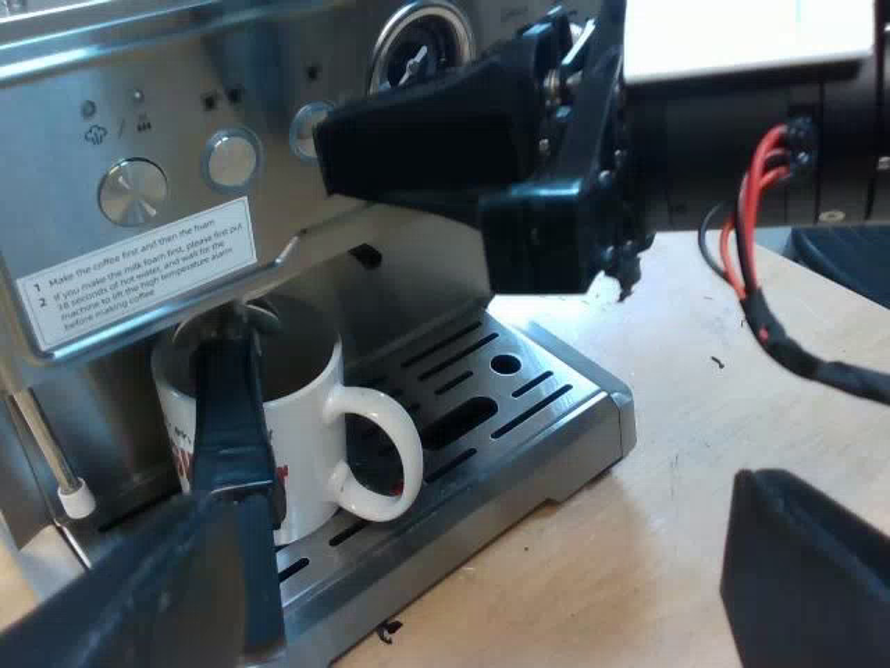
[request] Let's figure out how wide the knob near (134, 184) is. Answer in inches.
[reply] 0.7
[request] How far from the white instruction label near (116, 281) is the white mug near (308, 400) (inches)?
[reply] 5.0
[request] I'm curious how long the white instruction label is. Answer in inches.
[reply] 2.7
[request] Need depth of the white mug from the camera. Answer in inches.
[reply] 13.9
